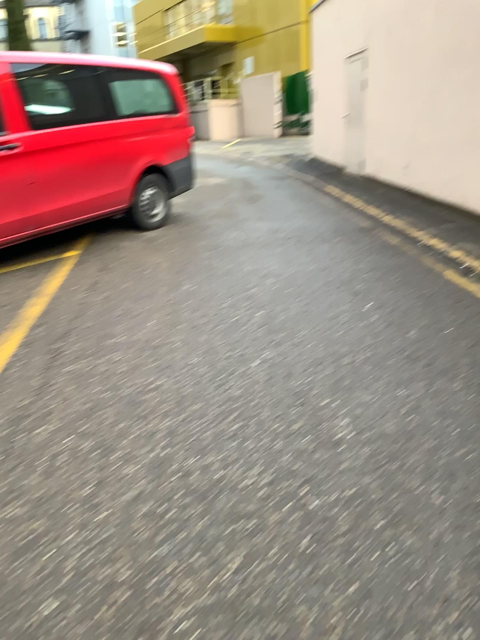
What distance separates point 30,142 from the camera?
15.5ft

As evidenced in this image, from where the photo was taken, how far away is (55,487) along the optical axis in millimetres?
2027

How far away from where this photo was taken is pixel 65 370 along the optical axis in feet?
9.72

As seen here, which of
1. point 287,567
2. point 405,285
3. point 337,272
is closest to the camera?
point 287,567

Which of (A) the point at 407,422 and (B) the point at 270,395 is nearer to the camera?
(A) the point at 407,422

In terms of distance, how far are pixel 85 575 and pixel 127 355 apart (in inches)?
63.5

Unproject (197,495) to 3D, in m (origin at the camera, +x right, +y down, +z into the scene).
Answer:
(-0.15, 0.68, 1.98)

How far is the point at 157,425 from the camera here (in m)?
2.43

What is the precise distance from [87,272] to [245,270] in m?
1.41

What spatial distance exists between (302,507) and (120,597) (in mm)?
684

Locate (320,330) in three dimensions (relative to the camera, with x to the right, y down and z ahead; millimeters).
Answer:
(529, 111, 3459)

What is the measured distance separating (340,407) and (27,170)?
3636 millimetres

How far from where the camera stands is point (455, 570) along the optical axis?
1598 millimetres

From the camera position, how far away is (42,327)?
3.54 metres

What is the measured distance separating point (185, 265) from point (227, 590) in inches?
145

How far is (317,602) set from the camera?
5.05 feet

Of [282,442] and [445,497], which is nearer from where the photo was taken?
[445,497]

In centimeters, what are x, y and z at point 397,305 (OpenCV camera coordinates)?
(116, -6, 389)

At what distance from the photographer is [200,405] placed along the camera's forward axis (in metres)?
2.59

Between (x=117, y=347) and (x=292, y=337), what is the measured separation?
3.57 ft

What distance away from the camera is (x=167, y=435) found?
92.7 inches

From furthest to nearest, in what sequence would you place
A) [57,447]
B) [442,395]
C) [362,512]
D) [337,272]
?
1. [337,272]
2. [442,395]
3. [57,447]
4. [362,512]

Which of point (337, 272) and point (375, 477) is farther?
point (337, 272)
